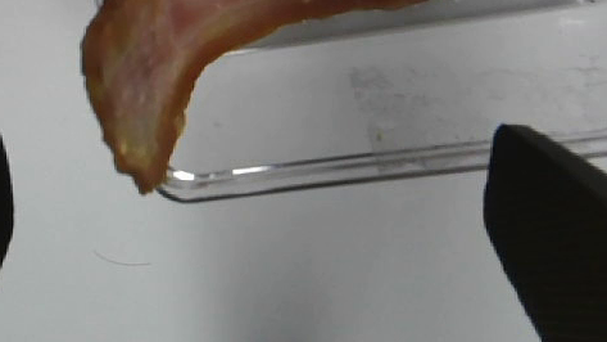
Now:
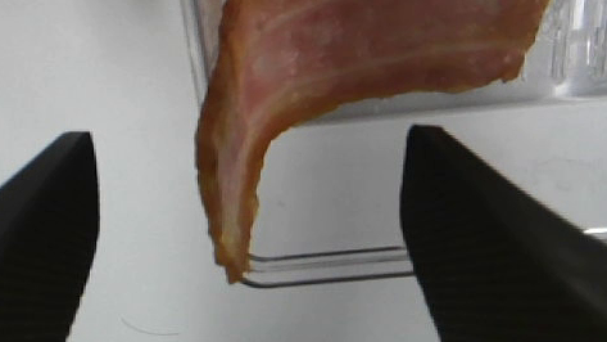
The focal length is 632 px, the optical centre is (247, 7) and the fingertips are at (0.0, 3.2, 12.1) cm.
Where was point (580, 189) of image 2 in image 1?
[514, 98]
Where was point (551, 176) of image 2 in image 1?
[486, 87]
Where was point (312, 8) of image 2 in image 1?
out of view
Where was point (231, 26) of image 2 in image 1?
out of view
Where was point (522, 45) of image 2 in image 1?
out of view
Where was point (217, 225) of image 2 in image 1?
[113, 133]
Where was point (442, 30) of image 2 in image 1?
out of view
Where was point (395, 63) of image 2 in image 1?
out of view
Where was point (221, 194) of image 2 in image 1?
[117, 103]
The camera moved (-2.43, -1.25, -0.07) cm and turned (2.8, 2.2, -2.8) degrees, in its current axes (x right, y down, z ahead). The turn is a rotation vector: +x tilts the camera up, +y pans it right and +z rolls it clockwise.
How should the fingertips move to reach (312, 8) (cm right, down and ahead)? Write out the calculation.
In image 1: out of view, so can't triangulate
Estimated depth ≈ 16.3 cm
Right of the camera = (x − centre x) × depth ÷ focal length = (312 − 247) × 16.3 ÷ 632 = 1.7 cm
Down from the camera = (y − centre y) × depth ÷ focal length = (8 − 7) × 16.3 ÷ 632 = 0.0 cm
Offset = (right, down, depth) − fingertips = (1.7, 0.0, 16.3) − (0.0, 3.2, 12.1) = (1.7, -3.2, 4.2) cm
If I closed now, would that point be between the fingertips? no
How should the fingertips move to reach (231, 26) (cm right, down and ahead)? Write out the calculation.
In image 1: out of view, so can't triangulate
Estimated depth ≈ 13.9 cm
Right of the camera = (x − centre x) × depth ÷ focal length = (231 − 247) × 13.9 ÷ 632 = -0.4 cm
Down from the camera = (y − centre y) × depth ÷ focal length = (26 − 7) × 13.9 ÷ 632 = 0.4 cm
Offset = (right, down, depth) − fingertips = (-0.4, 0.4, 13.9) − (0.0, 3.2, 12.1) = (-0.4, -2.8, 1.8) cm
If I closed now, would that point be between the fingertips? no
